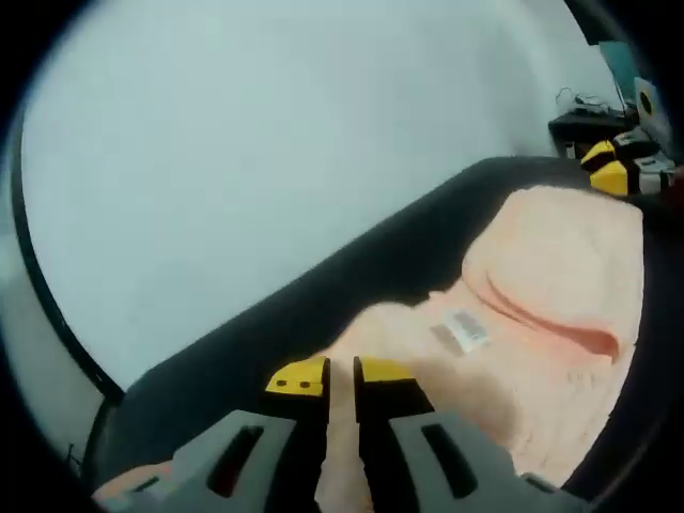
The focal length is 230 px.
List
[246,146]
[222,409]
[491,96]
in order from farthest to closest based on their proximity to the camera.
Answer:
[491,96] → [246,146] → [222,409]

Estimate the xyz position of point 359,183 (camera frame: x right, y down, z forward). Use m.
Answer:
(0.021, -0.139, 0.410)

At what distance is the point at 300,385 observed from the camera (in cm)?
8.1

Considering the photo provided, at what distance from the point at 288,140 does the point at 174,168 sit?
21.3cm

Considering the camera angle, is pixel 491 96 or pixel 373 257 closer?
pixel 373 257

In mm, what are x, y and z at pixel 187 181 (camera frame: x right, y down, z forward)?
(-278, -132, 304)

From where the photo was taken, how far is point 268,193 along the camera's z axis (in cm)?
36.2

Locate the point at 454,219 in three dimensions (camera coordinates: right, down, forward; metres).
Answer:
(0.156, -0.055, 0.303)

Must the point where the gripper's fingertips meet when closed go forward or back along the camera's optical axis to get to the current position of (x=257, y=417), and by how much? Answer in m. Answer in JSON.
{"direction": "back", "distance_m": 0.069}

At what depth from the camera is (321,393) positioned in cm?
7.6

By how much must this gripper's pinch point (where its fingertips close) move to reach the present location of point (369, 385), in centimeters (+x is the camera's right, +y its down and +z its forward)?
(1.1, 0.2, -4.2)

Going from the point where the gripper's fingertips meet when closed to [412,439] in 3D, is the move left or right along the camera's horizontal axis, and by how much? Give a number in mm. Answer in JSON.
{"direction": "right", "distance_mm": 21}

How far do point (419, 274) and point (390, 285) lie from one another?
0.035m

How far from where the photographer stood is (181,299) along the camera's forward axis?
13.84 inches

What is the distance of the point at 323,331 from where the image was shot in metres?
0.236

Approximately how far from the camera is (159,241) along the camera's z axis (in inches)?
12.22

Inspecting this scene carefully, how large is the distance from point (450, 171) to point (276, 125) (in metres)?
0.392

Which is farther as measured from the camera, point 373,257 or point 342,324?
point 373,257

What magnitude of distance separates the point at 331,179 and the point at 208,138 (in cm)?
23.9

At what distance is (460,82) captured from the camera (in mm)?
405

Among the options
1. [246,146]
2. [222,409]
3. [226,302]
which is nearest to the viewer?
[222,409]

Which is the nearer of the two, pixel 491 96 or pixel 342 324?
pixel 342 324

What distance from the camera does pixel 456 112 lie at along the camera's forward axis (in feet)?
1.409

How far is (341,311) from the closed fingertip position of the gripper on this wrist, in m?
0.129

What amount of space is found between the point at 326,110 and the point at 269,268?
309 mm

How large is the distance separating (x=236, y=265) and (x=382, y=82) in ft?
1.508

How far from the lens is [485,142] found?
482mm
